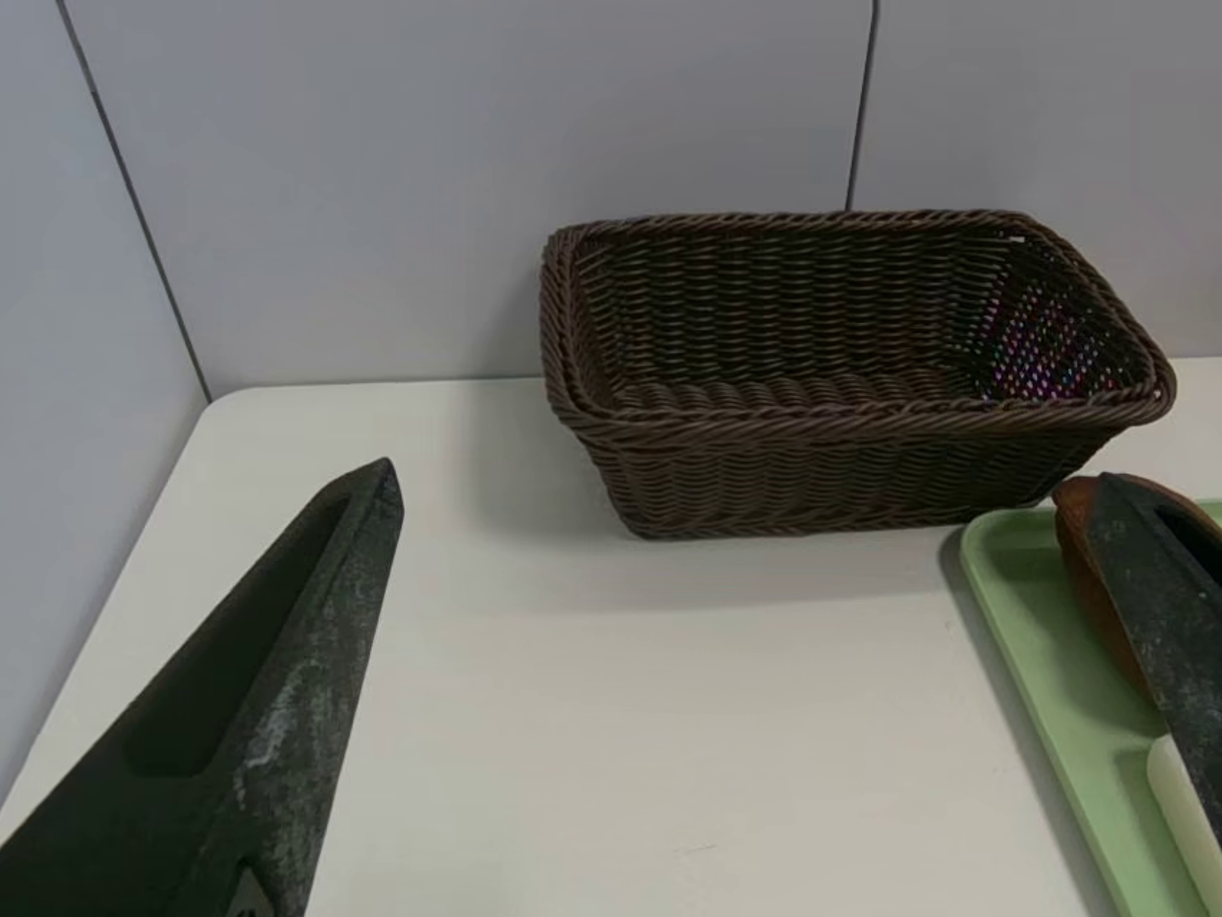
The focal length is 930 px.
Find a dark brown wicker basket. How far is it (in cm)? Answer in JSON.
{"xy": [846, 370], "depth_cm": 59.5}
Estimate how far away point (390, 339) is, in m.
0.583
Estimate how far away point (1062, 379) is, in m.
0.507
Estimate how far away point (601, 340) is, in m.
0.551
